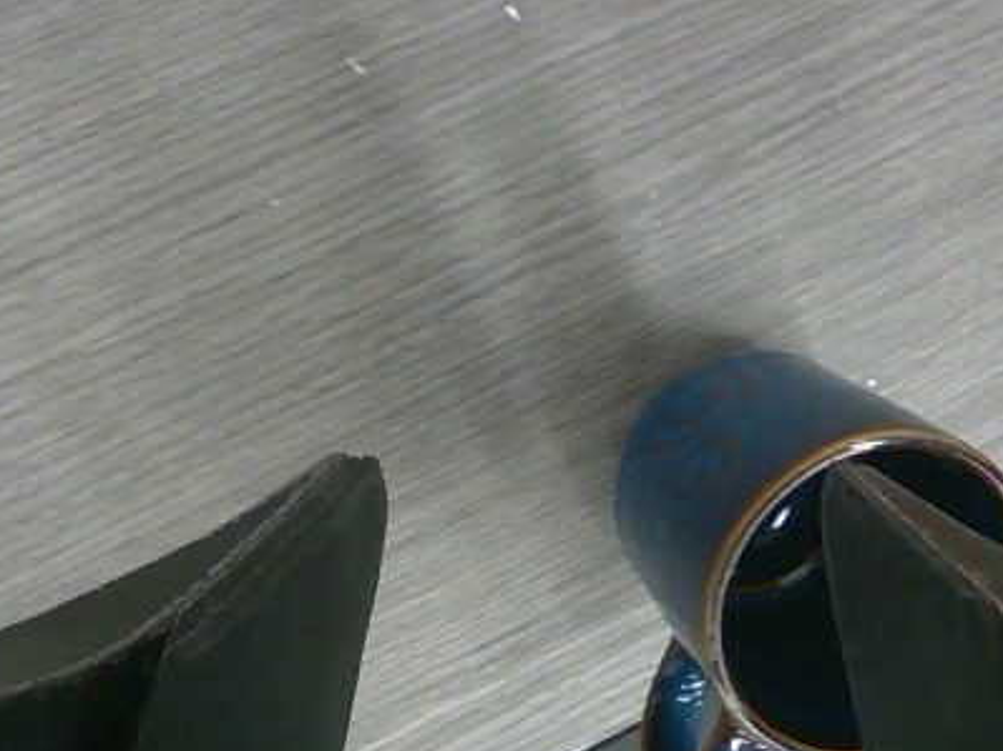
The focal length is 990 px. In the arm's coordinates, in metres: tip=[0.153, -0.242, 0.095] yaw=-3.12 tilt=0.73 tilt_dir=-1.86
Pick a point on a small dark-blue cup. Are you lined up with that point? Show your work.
Small dark-blue cup: pixel (697, 473)
Where the gripper would land if lowered straight down: (512, 378)
Gap right in the image ≈ 0.027 m
Gap up in the image ≈ -0.009 m
Image right, in the arm's axes = (cos(yaw), sin(yaw)) = (cos(-3.12), sin(-3.12)) = (-1.000, -0.022)
Image up, in the arm's axes = (-sin(yaw), cos(yaw)) = (0.022, -1.000)
Move = gap right × image right + gap up × image up = 0.027 × (-1.000, -0.022) + (-0.009) × (0.022, -1.000) = (-0.027, 0.008) m
New position = tip + move = (0.153, -0.242) + (-0.027, 0.008) = (0.126, -0.234) m
Length of the move = √((-0.027)² + 0.008²) = 0.028 m
Lined up (within 0.02 m)? 0.028 ≥ 0.02, so no
